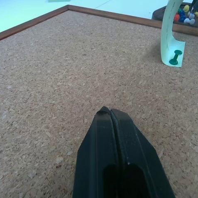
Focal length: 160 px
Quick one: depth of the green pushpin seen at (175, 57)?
14.9 centimetres
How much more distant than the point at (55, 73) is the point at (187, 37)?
4.0 centimetres
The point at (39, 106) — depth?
12.3 centimetres
